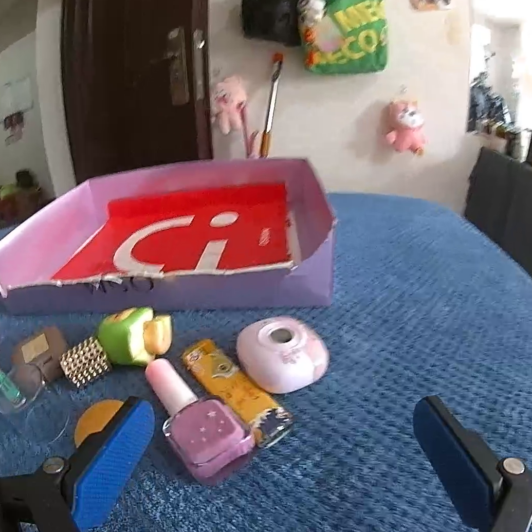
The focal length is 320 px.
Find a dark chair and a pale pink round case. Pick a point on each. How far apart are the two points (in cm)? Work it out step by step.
Dark chair: at (521, 214), depth ≈ 91.4 cm
Pale pink round case: at (282, 353), depth ≈ 16.7 cm
Gap in the image plane ≈ 99.2 cm
Depth gap = 91.4 - 16.7 = 74.7 cm
Straight-line distance = sqrt(gap in the image plane^2 + depth gap^2) = sqrt(99.2^2 + 74.7^2) = 124.2 cm
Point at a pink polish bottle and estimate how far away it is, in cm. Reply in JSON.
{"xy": [200, 422], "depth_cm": 13.8}
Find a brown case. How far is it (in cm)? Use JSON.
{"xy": [38, 348], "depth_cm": 17.4}
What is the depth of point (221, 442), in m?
0.131
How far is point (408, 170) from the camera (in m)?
1.238
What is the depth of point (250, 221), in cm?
35.9
